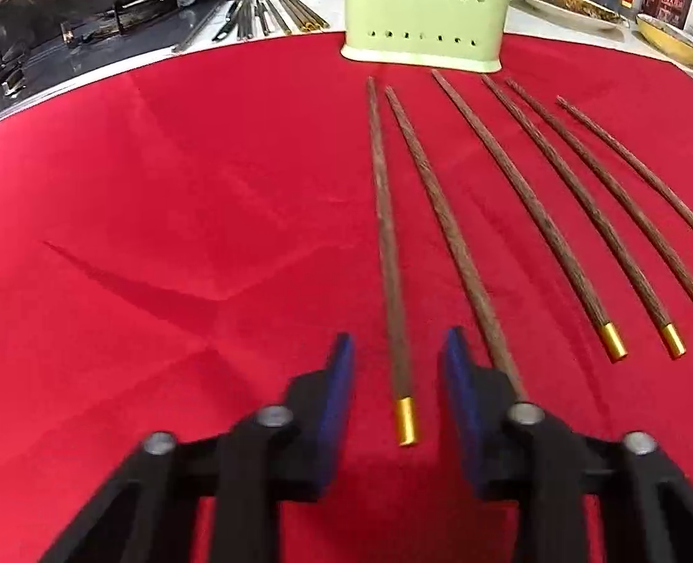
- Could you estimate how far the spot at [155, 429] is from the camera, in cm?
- 12.1 cm
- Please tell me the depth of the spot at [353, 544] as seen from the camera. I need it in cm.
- 9.8 cm
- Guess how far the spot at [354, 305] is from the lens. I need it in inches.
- 5.9 in
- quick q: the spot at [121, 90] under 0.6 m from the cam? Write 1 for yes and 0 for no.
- 1
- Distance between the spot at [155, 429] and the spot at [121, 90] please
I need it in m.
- 0.326 m
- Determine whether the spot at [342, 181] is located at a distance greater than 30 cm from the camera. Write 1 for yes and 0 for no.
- 0
